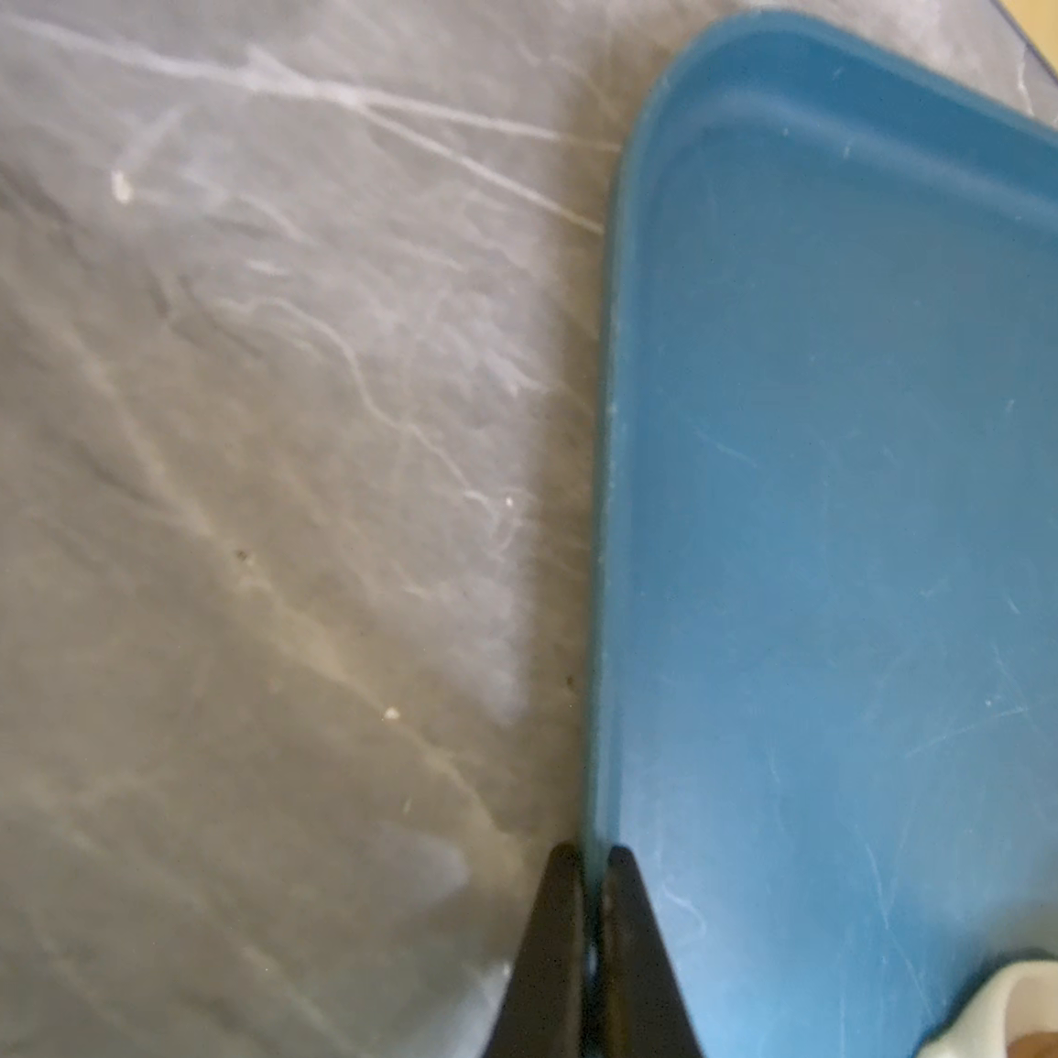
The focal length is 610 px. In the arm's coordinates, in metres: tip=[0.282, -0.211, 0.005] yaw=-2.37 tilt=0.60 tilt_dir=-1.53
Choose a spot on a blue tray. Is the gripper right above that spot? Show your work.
Blue tray: pixel (987, 402)
Going straight down, the gripper lands at: (577, 874)
Error right in the image ≈ 0.096 m
Error up in the image ≈ 0.074 m
Image right, in the arm's axes = (cos(yaw), sin(yaw)) = (cos(-2.37), sin(-2.37)) = (-0.717, -0.697)
Image up, in the arm's axes = (-sin(yaw), cos(yaw)) = (0.697, -0.717)
Move = error right × image right + error up × image up = 0.096 × (-0.717, -0.697) + 0.074 × (0.697, -0.717) = (-0.017, -0.120) m
Target = tip + move = (0.282, -0.211) + (-0.017, -0.120) = (0.265, -0.331) m
Distance to move = √((-0.017)² + (-0.120)²) = 0.121 m
Lined up (within 0.02 m)? 0.121 ≥ 0.02, so no
